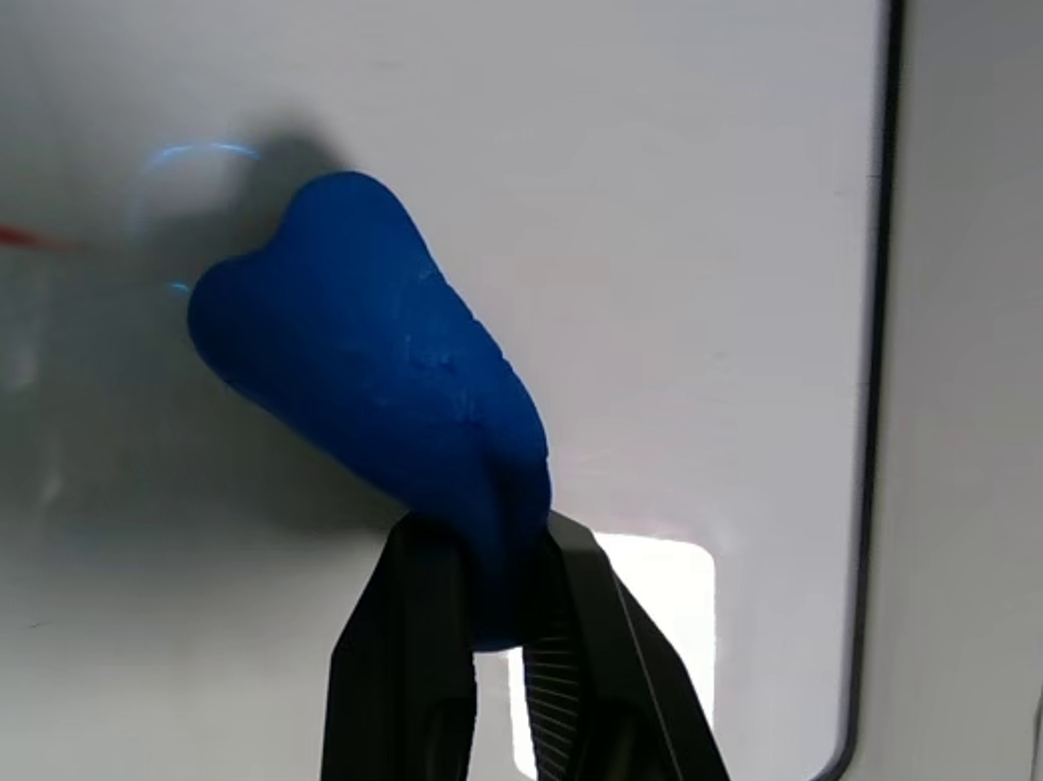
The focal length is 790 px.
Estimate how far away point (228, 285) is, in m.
0.113
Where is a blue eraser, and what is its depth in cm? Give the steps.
Location: (373, 389)
Opposite edges: (266, 244), (542, 532)
Size in the image = √((542 - 266)² + (532 - 244)²) = 399 px
Actual size ≈ 6.0 cm
Depth = focal length · actual size / size in the image = 790 · 6.0 / 399 = 11.9 cm
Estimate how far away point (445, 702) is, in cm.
8.4
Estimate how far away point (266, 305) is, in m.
0.114
